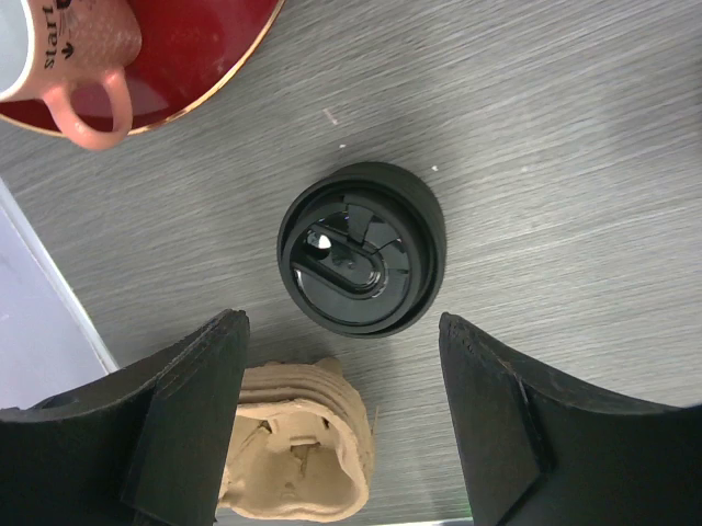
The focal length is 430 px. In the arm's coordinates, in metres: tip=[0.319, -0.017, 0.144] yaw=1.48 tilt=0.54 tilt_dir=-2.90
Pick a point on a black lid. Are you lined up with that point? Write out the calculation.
Black lid: pixel (362, 258)
Where the gripper would land: (369, 256)
Gap right in the image ≈ -0.003 m
Gap up in the image ≈ -0.001 m
Image right, in the arm's axes = (cos(yaw), sin(yaw)) = (cos(1.48), sin(1.48)) = (0.091, 0.996)
Image up, in the arm's axes = (-sin(yaw), cos(yaw)) = (-0.996, 0.091)
Move = gap right × image right + gap up × image up = -0.003 × (0.091, 0.996) + (-0.001) × (-0.996, 0.091) = (0.001, -0.003) m
Target = tip + move = (0.319, -0.017) + (0.001, -0.003) = (0.320, -0.020) m
Length of the move = √(0.001² + (-0.003)²) = 0.003 m
Lined up (within 0.02 m)? 0.003 < 0.02, so yes
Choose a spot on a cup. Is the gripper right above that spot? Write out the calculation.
Cup: pixel (61, 46)
Where the gripper would land: (369, 256)
Gap right in the image ≈ -0.132 m
Gap up in the image ≈ 0.091 m
Image right, in the arm's axes = (cos(yaw), sin(yaw)) = (cos(1.48), sin(1.48)) = (0.091, 0.996)
Image up, in the arm's axes = (-sin(yaw), cos(yaw)) = (-0.996, 0.091)
Move = gap right × image right + gap up × image up = -0.132 × (0.091, 0.996) + 0.091 × (-0.996, 0.091) = (-0.103, -0.123) m
Target = tip + move = (0.319, -0.017) + (-0.103, -0.123) = (0.216, -0.140) m
Length of the move = √((-0.103)² + (-0.123)²) = 0.160 m
Lined up (within 0.02 m)? 0.160 ≥ 0.02, so no
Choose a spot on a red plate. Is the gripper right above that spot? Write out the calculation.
Red plate: pixel (199, 41)
Where the gripper would land: (369, 256)
Gap right in the image ≈ -0.108 m
Gap up in the image ≈ 0.102 m
Image right, in the arm's axes = (cos(yaw), sin(yaw)) = (cos(1.48), sin(1.48)) = (0.091, 0.996)
Image up, in the arm's axes = (-sin(yaw), cos(yaw)) = (-0.996, 0.091)
Move = gap right × image right + gap up × image up = -0.108 × (0.091, 0.996) + 0.102 × (-0.996, 0.091) = (-0.111, -0.098) m
Target = tip + move = (0.319, -0.017) + (-0.111, -0.098) = (0.208, -0.115) m
Length of the move = √((-0.111)² + (-0.098)²) = 0.148 m
Lined up (within 0.02 m)? 0.148 ≥ 0.02, so no
